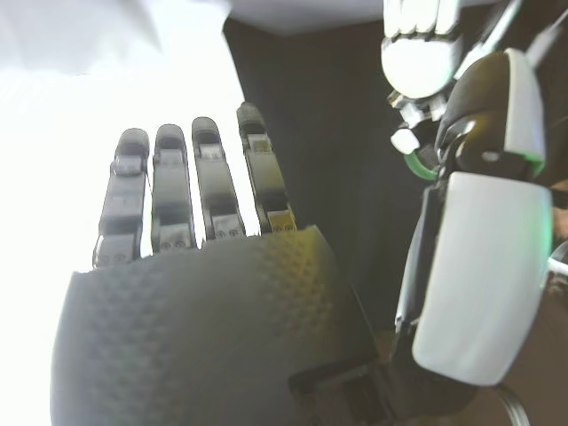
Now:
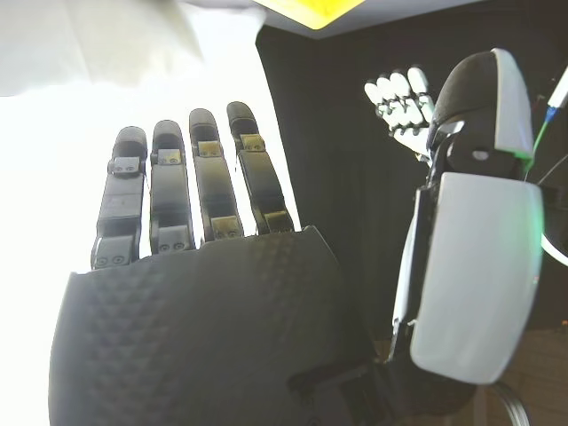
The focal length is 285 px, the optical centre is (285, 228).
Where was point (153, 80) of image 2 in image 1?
[106, 70]
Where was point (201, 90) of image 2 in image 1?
[162, 84]
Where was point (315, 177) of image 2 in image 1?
[284, 178]
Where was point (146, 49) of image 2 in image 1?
[98, 34]
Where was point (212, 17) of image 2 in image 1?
[174, 3]
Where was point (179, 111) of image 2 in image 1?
[137, 106]
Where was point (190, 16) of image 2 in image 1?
[149, 0]
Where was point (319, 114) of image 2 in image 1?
[288, 113]
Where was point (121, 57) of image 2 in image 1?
[67, 42]
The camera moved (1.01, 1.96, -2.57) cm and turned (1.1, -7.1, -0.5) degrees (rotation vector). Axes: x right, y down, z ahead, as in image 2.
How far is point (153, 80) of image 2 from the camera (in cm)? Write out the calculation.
In image 1: (106, 70)
Lens distortion: too large to triangulate
Depth by eye ≈ 42.0 cm
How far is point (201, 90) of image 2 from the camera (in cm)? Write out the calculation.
In image 1: (162, 84)
Lens distortion: small
With the camera's turn undone = (162, 84) rotated by (-1.1, 7.1, 0.5) degrees = (204, 96)
Disparity in y = 96 − 90 = 6 px, too small to triangulate
Depth by eye ≈ 48.5 cm
